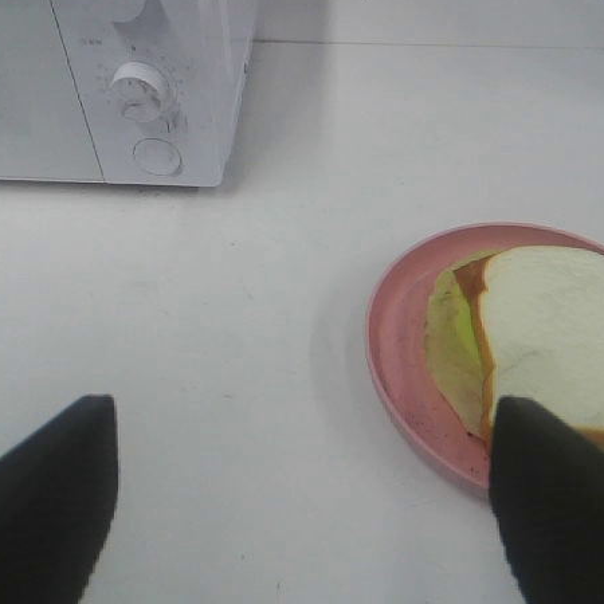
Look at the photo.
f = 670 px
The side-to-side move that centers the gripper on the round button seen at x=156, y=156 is 106 millimeters left.
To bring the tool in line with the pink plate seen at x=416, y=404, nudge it right.
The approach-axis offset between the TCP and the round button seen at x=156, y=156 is 407 millimeters.
